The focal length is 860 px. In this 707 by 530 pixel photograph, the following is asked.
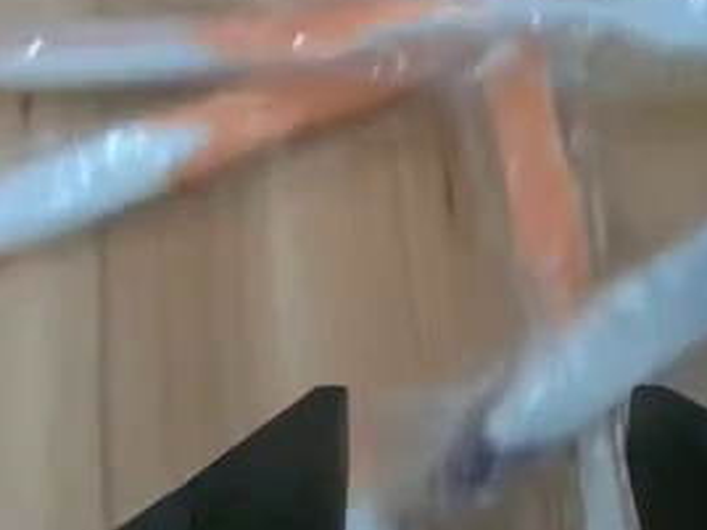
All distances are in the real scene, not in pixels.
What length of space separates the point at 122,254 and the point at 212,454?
43mm

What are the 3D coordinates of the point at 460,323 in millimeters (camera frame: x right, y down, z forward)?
(19, 10, 147)

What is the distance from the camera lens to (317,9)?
0.16m

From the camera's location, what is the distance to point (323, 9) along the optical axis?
0.520ft

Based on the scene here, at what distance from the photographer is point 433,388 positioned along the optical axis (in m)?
0.14

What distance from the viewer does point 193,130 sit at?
0.532 feet

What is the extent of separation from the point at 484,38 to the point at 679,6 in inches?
1.28

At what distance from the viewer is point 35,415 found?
6.23 inches

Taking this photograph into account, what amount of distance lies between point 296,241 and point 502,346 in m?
0.04

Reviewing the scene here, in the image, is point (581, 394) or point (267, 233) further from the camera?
point (267, 233)

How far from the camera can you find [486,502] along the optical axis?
0.14m

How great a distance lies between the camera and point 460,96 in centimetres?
15.6

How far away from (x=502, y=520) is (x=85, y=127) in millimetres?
111

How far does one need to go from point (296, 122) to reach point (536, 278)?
0.05m

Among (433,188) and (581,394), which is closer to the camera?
(581,394)

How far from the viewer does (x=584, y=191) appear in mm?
148

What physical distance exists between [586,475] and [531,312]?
1.13 inches

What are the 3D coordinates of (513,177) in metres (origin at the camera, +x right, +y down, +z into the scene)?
(0.029, -0.016, 0.152)

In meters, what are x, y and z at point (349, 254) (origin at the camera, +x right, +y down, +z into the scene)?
(0.000, -0.002, 0.155)

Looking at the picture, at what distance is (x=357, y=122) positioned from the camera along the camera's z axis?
164 millimetres
